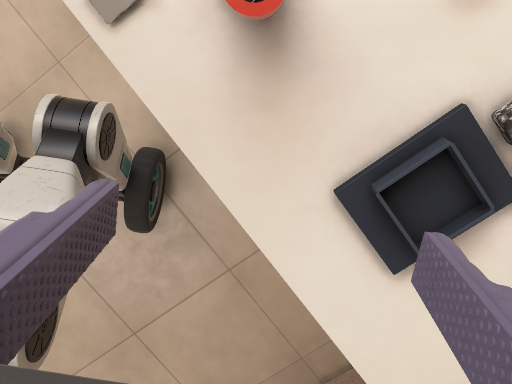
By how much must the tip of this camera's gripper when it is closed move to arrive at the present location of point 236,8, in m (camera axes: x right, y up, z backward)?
(-0.018, 0.134, -0.101)

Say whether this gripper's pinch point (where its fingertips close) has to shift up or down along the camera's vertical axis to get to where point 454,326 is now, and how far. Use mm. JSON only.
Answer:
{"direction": "down", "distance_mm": 28}

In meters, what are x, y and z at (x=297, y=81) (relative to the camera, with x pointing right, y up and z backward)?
(0.032, 0.086, -0.377)

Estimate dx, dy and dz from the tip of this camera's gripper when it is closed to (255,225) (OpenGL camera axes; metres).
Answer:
(-0.006, -0.011, -0.204)

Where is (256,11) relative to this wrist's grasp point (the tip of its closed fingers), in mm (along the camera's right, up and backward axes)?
(-5, 132, -102)

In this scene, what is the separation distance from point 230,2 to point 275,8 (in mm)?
29

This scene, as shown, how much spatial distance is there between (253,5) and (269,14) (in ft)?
0.08

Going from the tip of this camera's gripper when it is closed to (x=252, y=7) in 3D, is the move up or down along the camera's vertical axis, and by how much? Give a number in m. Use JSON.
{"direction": "up", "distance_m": 0.134}

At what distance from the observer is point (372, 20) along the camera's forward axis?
1.188ft

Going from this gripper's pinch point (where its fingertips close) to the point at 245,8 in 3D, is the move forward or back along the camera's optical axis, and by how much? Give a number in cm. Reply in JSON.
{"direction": "forward", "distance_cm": 10.1}

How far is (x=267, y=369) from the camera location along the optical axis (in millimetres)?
1449

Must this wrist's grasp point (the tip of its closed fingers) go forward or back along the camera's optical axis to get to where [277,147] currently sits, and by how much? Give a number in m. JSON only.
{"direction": "forward", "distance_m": 0.184}

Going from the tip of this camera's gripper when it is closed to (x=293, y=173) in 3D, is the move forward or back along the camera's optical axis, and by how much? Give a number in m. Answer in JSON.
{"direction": "forward", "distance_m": 0.190}

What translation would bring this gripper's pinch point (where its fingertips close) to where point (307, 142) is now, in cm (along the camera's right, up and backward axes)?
(3.6, 5.7, -18.3)

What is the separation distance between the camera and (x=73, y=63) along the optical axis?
1.21 m

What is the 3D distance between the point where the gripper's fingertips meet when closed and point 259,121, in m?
0.19

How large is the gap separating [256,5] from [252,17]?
0.057 ft

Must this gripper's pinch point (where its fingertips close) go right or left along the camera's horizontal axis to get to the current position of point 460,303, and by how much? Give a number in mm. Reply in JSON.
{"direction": "right", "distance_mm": 63}

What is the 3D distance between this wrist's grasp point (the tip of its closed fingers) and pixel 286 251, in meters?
0.21

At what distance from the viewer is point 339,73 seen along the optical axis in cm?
37.4
